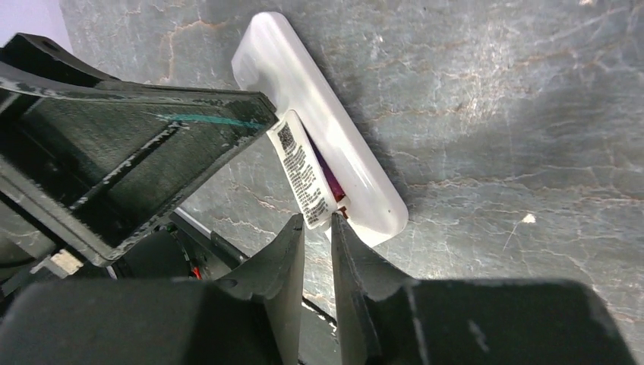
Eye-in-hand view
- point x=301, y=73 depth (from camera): 0.160 m
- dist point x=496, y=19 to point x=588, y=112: 0.043 m
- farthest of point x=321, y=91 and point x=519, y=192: point x=321, y=91
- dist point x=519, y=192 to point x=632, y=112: 0.041 m
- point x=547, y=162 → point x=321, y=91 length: 0.098 m
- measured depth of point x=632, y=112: 0.098 m
